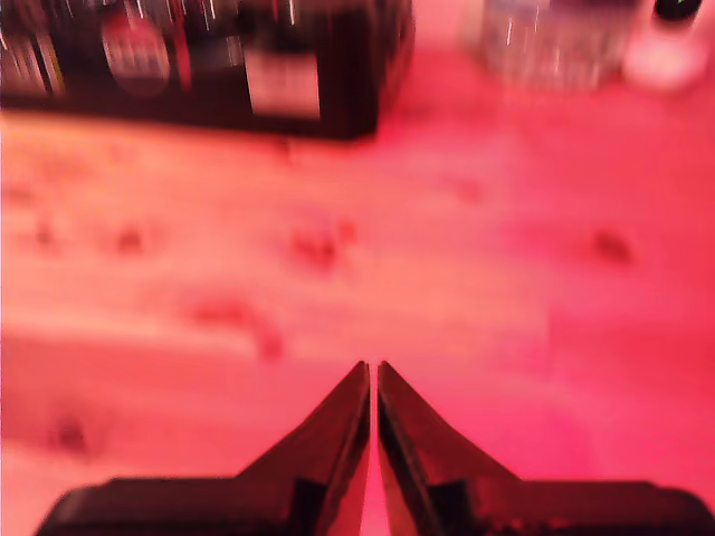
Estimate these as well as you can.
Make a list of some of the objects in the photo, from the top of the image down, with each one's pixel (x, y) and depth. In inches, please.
1. clear glass jar: [563, 44], 19.6 in
2. white round object: [666, 61], 19.9 in
3. black box: [321, 68], 15.6 in

